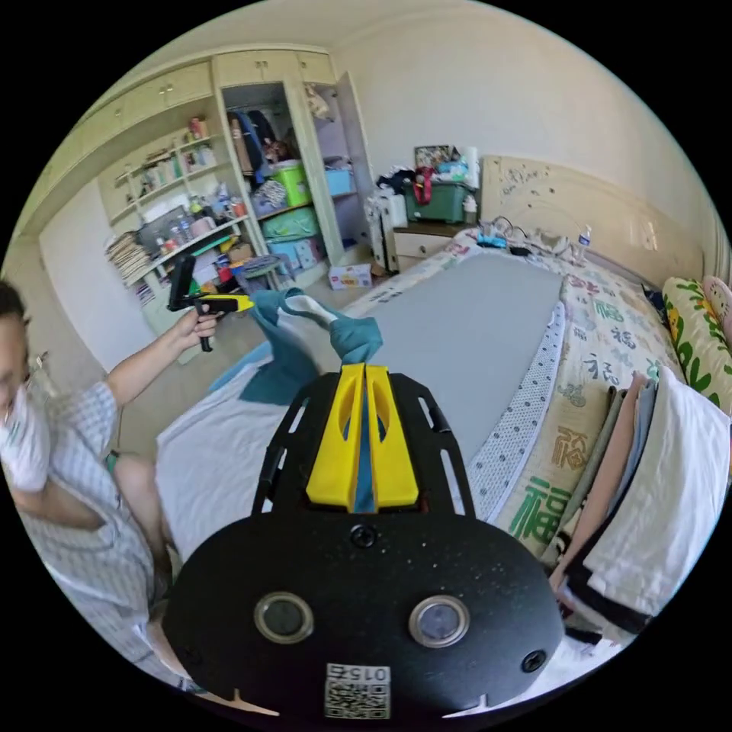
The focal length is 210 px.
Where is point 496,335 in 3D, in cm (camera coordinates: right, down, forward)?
(40.9, -11.8, 61.5)

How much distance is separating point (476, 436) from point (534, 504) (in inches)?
7.43

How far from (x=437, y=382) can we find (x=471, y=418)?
0.412 feet

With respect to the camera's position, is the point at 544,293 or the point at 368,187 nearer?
the point at 544,293

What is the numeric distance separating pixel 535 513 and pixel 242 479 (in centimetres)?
60.3

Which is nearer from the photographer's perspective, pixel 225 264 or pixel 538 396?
pixel 538 396

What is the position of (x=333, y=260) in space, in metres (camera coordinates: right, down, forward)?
(-0.451, -1.425, 2.522)

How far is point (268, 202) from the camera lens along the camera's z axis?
71.75 inches

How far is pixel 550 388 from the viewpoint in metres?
0.45

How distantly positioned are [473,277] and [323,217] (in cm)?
214.1

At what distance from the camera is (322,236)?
232.8 centimetres

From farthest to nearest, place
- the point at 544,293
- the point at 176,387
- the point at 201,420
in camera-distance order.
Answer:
the point at 176,387 > the point at 544,293 > the point at 201,420

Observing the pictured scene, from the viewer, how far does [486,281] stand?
890 millimetres

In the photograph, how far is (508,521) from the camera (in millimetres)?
284

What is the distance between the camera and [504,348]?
567 millimetres

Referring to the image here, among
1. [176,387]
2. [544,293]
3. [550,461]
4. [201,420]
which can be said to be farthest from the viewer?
[176,387]

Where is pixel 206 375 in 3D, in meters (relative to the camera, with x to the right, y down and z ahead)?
(-1.611, 0.035, 1.780)

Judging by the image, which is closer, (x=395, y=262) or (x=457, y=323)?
(x=457, y=323)

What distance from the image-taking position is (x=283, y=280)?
2.37 meters

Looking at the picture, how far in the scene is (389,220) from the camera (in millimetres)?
1886

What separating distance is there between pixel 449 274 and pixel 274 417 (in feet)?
3.31

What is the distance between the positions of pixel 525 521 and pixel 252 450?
1.943 feet

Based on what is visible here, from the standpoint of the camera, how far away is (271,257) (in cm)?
171.3
